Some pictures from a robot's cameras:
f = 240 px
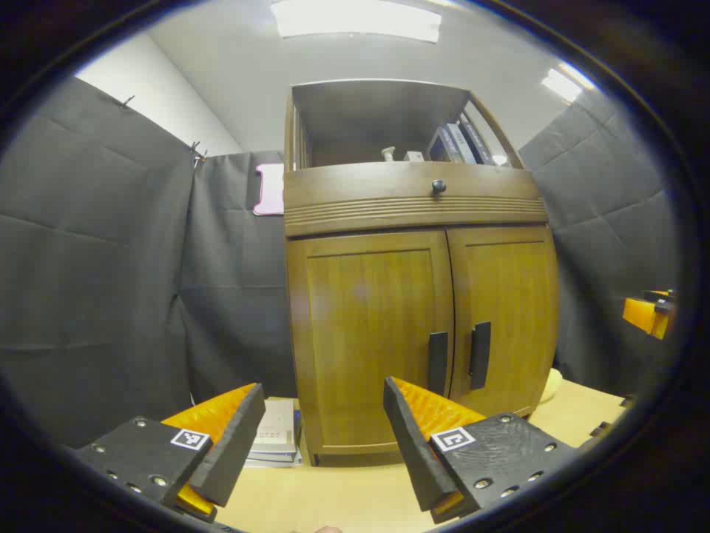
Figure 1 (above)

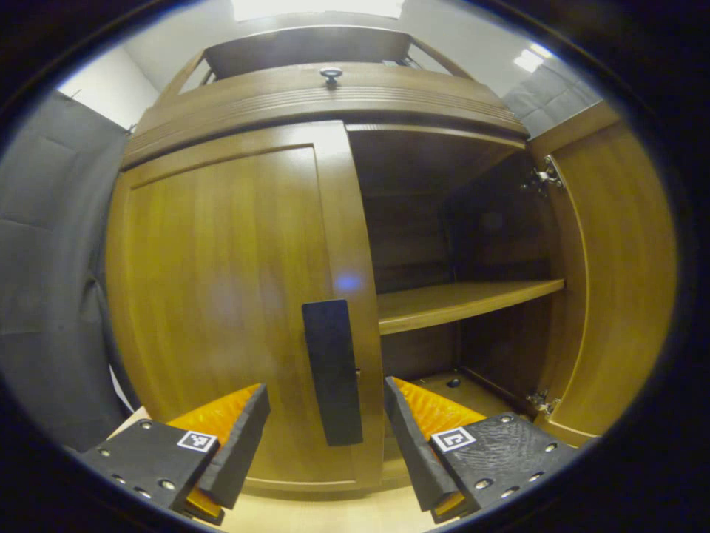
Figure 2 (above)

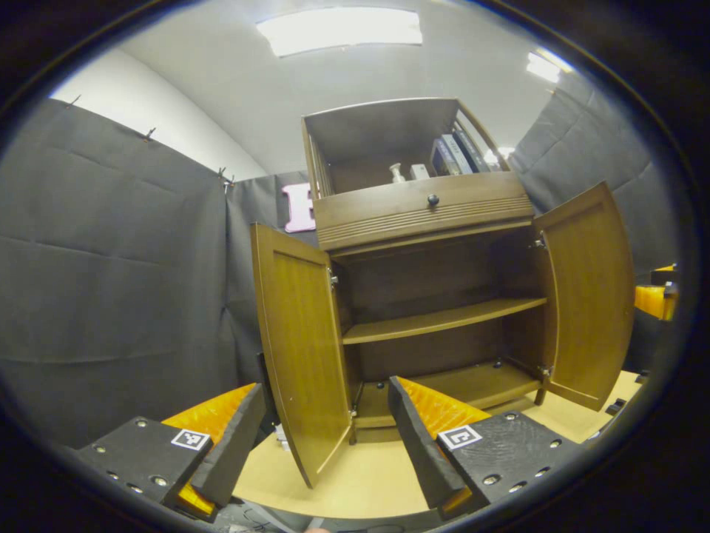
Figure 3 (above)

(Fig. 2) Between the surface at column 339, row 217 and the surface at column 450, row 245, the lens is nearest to the surface at column 339, row 217.
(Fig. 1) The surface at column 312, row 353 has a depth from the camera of 9.4 in.
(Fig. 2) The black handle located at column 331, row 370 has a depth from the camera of 3.6 in.
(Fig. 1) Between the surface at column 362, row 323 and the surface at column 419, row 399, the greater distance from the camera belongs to the surface at column 362, row 323.
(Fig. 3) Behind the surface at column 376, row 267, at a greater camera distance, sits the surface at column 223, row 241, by 10.3 in.
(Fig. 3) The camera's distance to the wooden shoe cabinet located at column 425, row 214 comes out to 21.6 in.
